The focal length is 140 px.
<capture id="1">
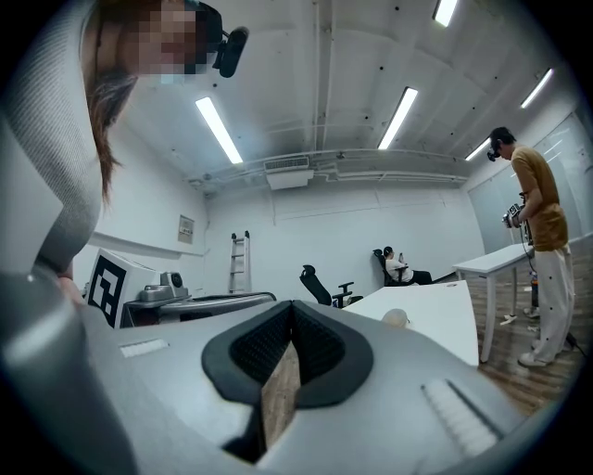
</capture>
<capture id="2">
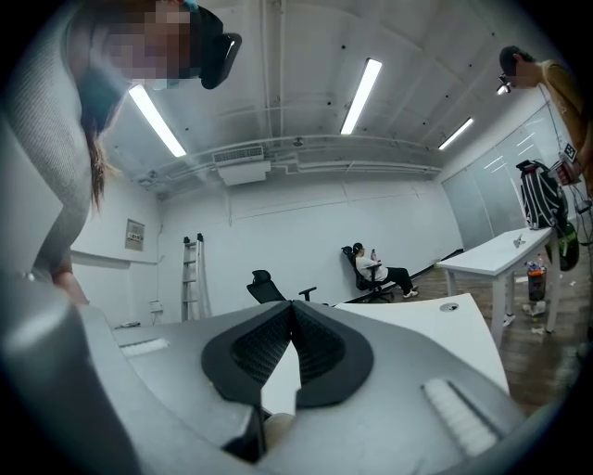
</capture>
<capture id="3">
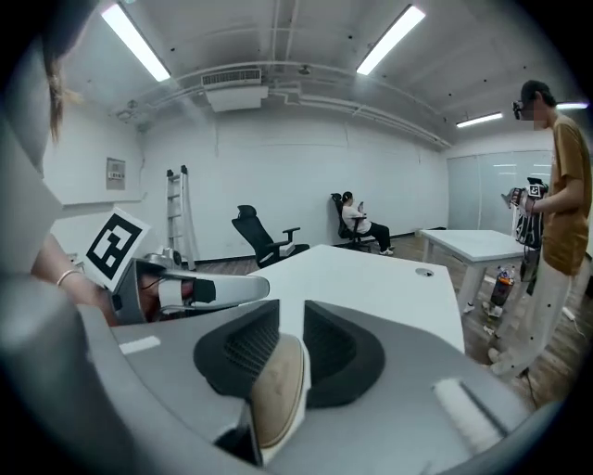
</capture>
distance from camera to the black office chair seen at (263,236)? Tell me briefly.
Estimated at 1.62 m.
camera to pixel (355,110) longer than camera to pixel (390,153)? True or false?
False
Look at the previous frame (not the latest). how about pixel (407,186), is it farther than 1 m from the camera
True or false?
True
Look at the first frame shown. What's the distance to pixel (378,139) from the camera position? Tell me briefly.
2.60 m from the camera.
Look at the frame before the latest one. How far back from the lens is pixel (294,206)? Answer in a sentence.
It's 2.71 m away.
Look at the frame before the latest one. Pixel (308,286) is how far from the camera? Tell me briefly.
Roughly 2.33 m.
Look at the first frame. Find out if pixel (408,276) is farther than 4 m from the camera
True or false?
False
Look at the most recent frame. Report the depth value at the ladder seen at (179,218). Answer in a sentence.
I'd say 2.04 m.
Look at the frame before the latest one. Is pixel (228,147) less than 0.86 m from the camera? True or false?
False
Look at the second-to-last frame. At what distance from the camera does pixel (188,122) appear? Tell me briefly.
Roughly 1.54 m from the viewpoint.
